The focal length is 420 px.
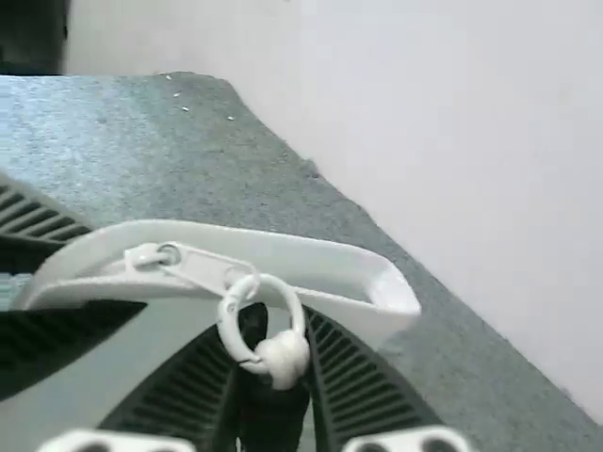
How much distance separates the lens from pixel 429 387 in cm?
38.6

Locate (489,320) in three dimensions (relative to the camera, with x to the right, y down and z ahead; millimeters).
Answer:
(202, 107, 483)

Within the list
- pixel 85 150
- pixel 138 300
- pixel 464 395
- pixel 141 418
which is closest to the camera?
pixel 141 418

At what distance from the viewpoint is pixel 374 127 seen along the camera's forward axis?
0.53m

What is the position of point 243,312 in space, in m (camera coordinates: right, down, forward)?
(-0.020, 0.025, 0.124)

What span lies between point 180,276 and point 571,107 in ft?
1.30

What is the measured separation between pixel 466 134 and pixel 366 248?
16.8 centimetres

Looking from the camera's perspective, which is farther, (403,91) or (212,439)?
(403,91)

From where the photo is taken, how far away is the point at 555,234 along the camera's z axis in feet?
1.37

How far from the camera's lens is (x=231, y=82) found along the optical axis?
697 millimetres

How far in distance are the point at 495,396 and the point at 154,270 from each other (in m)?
0.38

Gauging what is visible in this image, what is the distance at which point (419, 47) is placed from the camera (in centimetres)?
46.9

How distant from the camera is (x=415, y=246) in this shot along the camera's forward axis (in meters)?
0.53

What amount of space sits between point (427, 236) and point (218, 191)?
0.837ft

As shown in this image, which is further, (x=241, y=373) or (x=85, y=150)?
(x=85, y=150)

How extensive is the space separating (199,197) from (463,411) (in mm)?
342

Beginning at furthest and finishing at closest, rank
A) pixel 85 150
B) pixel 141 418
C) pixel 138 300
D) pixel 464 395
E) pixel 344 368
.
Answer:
pixel 85 150 → pixel 464 395 → pixel 138 300 → pixel 344 368 → pixel 141 418

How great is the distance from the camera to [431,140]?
483 millimetres

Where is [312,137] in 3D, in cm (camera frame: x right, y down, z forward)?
(0.2, -12.7, 60.2)

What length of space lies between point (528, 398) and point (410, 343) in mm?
126

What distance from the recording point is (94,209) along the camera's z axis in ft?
1.35

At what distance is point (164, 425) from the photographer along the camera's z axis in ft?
0.27

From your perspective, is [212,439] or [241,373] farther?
[241,373]
